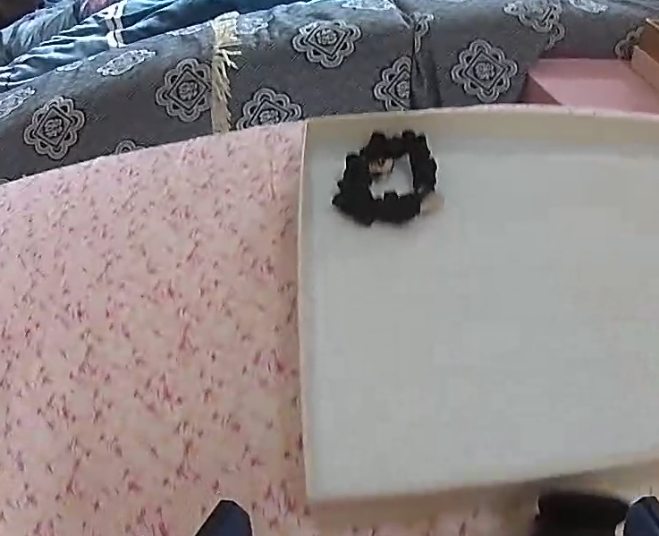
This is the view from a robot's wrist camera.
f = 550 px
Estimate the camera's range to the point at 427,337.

247 mm

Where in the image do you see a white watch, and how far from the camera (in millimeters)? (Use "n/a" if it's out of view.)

n/a

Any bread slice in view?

No

